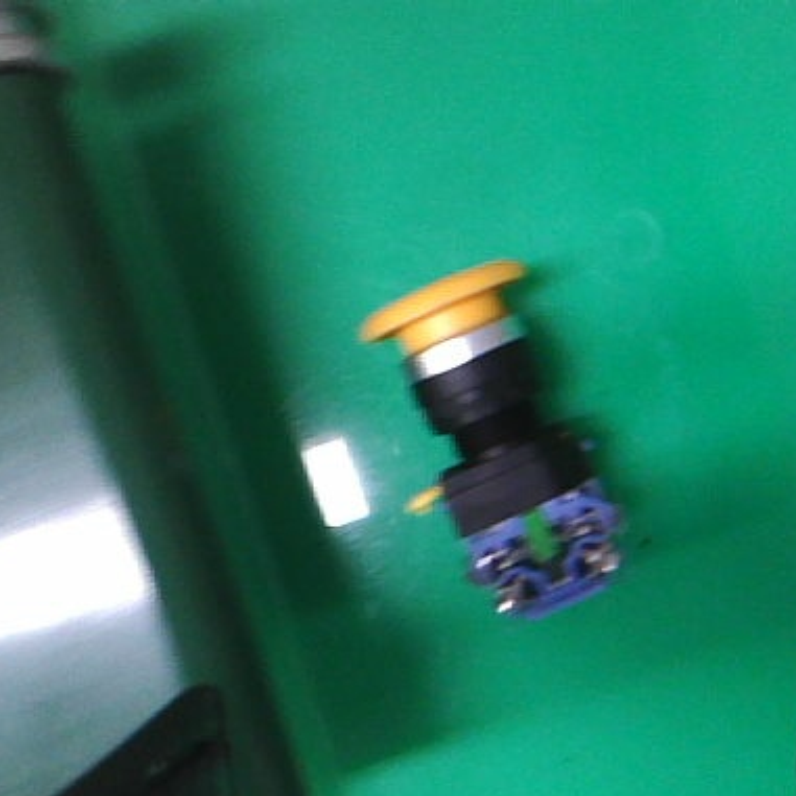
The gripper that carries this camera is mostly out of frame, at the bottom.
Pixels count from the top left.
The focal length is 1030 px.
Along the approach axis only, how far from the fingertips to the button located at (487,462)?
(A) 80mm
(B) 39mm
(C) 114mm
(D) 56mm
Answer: C
